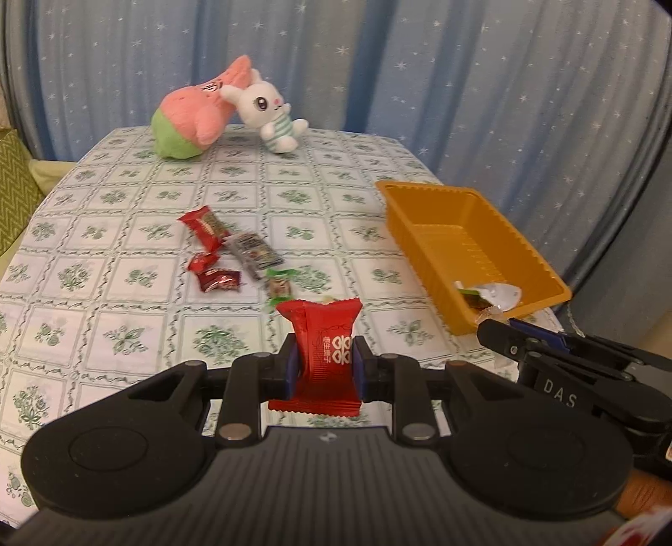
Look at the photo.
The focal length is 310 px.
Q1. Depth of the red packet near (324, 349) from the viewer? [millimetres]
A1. Its depth is about 134 mm.

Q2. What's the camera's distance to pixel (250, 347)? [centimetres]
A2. I'd say 28.5 cm.

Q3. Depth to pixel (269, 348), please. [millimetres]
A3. About 288 mm from the camera.

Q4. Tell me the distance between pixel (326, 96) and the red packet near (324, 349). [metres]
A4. I'd say 0.754 m.

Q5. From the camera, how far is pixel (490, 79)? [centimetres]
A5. Looks like 69.9 cm.

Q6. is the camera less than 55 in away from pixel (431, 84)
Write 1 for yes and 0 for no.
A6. 1

